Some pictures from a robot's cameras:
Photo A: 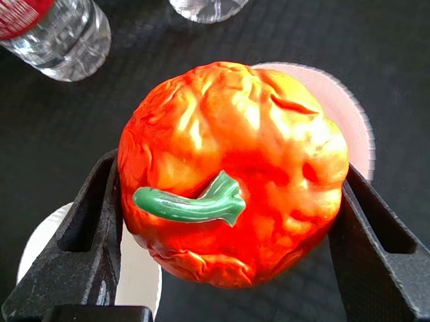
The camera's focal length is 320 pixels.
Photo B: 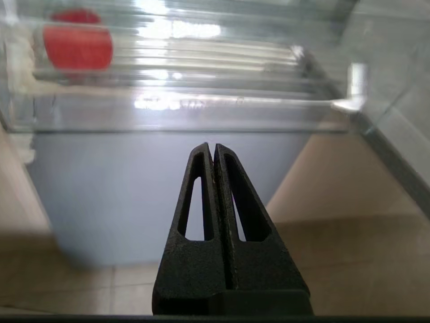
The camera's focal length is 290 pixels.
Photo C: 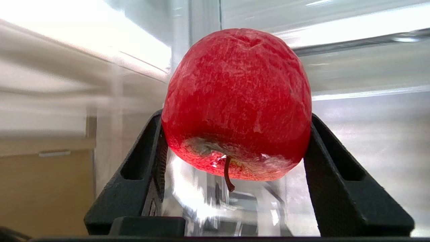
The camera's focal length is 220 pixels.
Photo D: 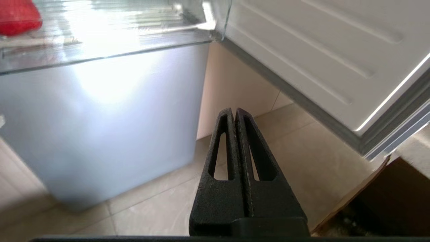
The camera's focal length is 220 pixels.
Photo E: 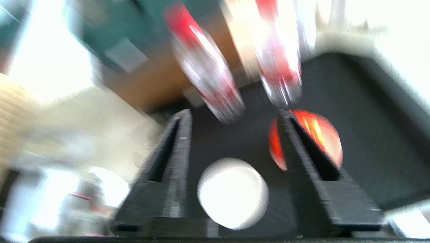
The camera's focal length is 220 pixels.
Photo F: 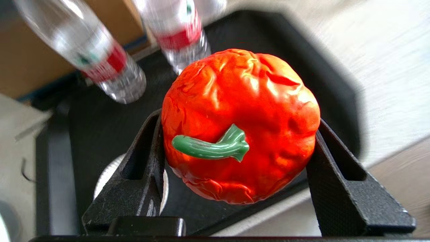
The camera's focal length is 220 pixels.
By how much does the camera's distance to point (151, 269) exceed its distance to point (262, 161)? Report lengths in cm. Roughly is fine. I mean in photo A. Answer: Approximately 12 cm
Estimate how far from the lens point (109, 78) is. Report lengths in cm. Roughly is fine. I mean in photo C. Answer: Approximately 47 cm
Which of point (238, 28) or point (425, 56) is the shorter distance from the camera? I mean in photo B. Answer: Point (425, 56)
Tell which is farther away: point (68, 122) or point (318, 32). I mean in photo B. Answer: Point (318, 32)
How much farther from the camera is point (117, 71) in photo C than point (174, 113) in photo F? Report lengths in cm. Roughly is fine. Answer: 35 cm
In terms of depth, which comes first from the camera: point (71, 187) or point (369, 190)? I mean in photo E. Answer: Point (369, 190)
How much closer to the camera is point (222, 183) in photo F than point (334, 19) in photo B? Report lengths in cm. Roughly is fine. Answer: 37 cm
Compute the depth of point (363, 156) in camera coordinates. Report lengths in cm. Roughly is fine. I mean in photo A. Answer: Approximately 19 cm
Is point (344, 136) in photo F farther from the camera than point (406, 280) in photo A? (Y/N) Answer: Y
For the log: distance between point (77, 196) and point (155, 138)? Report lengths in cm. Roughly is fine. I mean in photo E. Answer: Approximately 20 cm
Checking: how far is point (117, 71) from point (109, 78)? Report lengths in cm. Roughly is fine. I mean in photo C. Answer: Approximately 5 cm
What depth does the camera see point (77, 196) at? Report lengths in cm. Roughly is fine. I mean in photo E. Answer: Approximately 45 cm
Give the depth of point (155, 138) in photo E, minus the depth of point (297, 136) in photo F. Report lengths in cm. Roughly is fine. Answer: 43 cm
